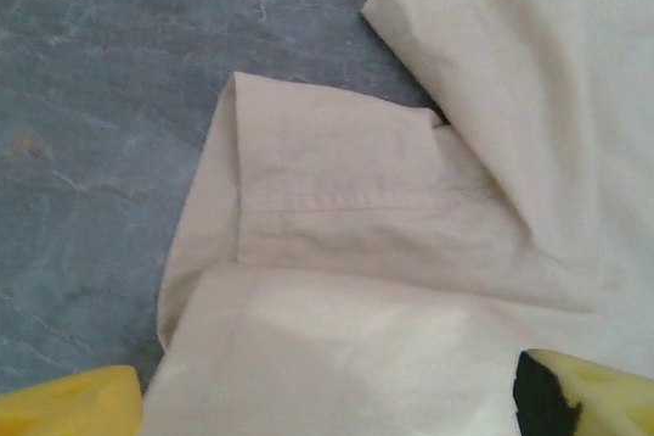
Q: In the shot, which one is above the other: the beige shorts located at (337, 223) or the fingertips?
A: The beige shorts located at (337, 223)
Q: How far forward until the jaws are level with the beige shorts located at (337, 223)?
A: 150mm
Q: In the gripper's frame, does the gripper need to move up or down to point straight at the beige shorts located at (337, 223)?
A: Down
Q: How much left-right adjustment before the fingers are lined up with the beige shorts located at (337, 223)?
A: Right by 6mm
